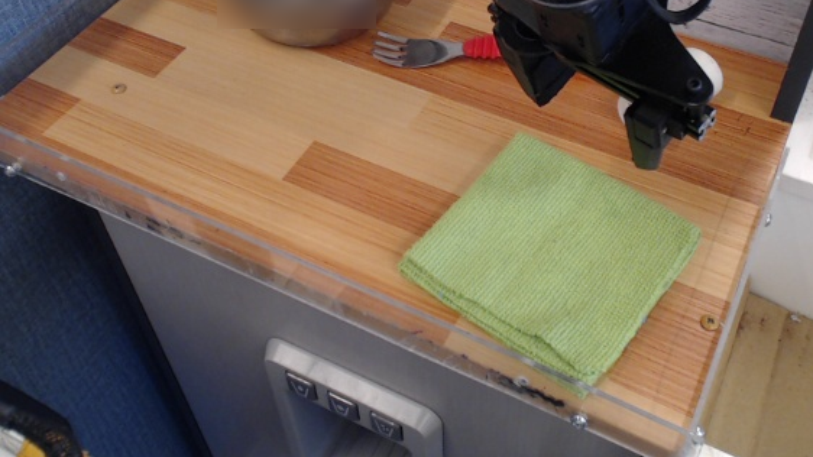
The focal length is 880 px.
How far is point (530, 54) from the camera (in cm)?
34.8
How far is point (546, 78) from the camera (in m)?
0.374
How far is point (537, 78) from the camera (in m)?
0.368
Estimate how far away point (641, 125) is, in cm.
31.5
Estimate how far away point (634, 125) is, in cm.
31.9
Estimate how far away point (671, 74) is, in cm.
30.2
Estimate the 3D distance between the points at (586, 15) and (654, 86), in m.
0.039
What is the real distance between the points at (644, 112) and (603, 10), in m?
0.046
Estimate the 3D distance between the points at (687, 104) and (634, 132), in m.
0.034
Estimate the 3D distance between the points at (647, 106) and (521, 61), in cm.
5.9
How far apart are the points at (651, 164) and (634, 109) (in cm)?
3.3
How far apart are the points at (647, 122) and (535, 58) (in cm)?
6.3
